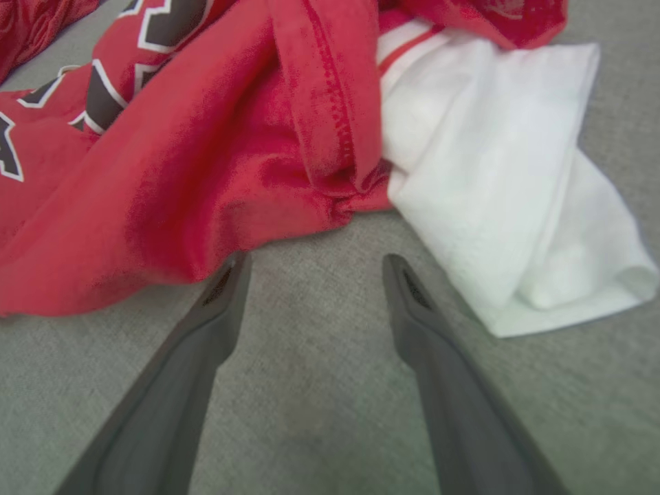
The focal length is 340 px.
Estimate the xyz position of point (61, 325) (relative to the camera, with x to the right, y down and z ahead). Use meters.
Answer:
(-0.121, 0.035, 0.146)

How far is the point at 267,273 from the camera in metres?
0.134

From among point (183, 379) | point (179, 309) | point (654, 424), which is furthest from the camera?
point (179, 309)

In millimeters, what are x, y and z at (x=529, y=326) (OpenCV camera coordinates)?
(63, 25, 108)

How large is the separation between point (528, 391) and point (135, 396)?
10.5 centimetres

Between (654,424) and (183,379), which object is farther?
(654,424)

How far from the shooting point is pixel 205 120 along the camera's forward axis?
0.109 m

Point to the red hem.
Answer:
[192, 171]

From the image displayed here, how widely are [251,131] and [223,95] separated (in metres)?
0.017

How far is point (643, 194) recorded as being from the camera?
4.90 inches

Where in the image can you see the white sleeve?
(500, 179)

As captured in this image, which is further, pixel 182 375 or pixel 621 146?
pixel 621 146

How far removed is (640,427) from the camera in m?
0.093

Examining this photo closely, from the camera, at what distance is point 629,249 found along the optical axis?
4.05 inches

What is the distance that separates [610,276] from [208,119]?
139 millimetres

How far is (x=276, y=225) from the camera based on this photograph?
0.433 ft

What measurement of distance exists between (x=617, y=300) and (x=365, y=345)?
0.267 feet

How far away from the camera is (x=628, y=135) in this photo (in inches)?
5.44

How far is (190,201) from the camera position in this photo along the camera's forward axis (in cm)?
12.7
